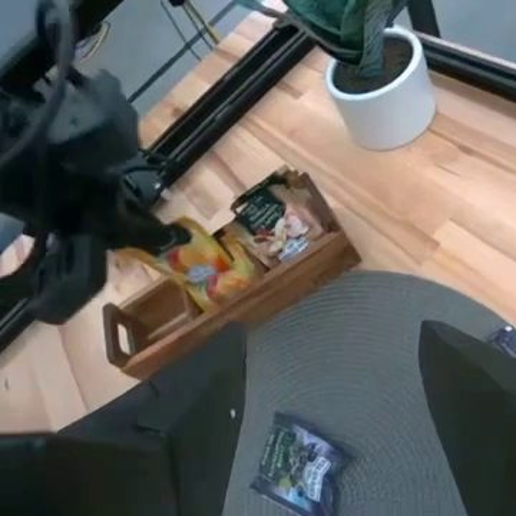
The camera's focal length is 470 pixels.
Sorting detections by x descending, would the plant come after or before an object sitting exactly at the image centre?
before

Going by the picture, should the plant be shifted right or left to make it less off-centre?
left

